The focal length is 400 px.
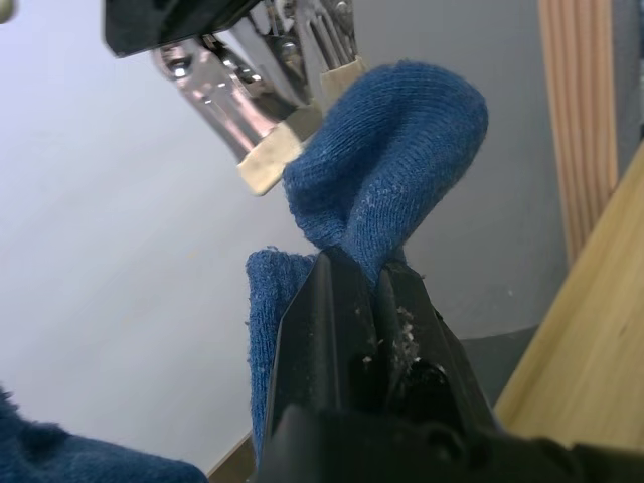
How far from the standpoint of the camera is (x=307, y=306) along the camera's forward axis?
73mm

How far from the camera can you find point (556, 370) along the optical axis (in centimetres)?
23.0

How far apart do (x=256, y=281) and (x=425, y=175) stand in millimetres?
49

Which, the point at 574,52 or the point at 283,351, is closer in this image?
the point at 283,351

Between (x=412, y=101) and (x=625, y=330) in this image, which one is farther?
(x=625, y=330)

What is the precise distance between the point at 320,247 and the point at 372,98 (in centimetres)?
4.3

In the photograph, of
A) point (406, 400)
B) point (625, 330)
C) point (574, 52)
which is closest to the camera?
point (406, 400)

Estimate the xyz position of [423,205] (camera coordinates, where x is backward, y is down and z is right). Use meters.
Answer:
(-0.087, -0.008, 0.022)

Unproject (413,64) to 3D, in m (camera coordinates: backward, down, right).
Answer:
(-0.086, -0.038, 0.020)

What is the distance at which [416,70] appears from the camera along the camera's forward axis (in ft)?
0.279

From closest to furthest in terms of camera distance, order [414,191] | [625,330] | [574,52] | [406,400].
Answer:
[406,400] < [414,191] < [625,330] < [574,52]

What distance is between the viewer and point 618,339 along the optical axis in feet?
0.727

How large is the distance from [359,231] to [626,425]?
0.199 m

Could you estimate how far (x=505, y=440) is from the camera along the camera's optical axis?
0.170 feet

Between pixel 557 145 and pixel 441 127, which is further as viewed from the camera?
pixel 557 145

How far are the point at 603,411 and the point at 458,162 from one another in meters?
0.194

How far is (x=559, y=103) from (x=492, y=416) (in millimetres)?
368

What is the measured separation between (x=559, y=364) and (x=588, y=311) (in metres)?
0.040

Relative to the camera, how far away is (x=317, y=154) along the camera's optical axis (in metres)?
0.091

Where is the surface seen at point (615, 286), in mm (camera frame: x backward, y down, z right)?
(-244, 29, 183)

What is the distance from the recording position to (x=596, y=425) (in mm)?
200

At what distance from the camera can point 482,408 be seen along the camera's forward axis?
0.200 feet

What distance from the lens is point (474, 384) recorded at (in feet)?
0.208
